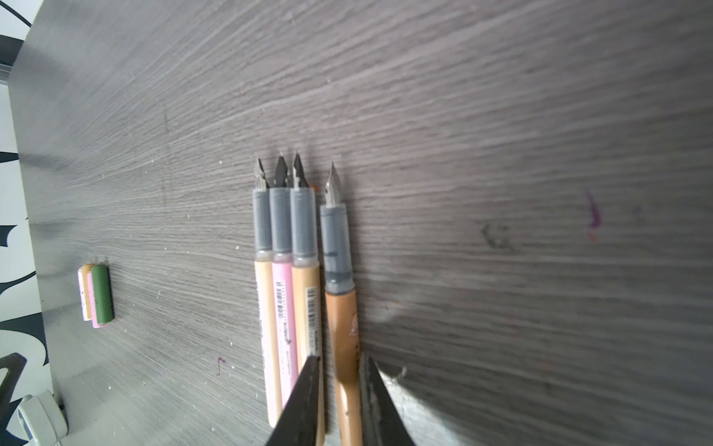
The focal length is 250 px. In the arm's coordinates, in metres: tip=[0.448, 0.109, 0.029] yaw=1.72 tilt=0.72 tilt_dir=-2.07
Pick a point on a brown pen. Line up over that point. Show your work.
Brown pen: pixel (343, 320)
Going straight down, the gripper lands at: (346, 361)
Gap right in the image ≈ -0.002 m
Gap up in the image ≈ 0.015 m
Image right, in the arm's axes = (cos(yaw), sin(yaw)) = (cos(1.72), sin(1.72)) = (-0.149, 0.989)
Image up, in the arm's axes = (-sin(yaw), cos(yaw)) = (-0.989, -0.149)
Move = gap right · image right + gap up · image up = -0.002 · (-0.149, 0.989) + 0.015 · (-0.989, -0.149) = (-0.015, -0.004) m
Target = tip + move = (0.448, 0.109) + (-0.015, -0.004) = (0.433, 0.105) m
Distance to move = √((-0.015)² + (-0.004)²) = 0.016 m
Lined up already (within 0.02 m)? 0.016 < 0.02, so yes
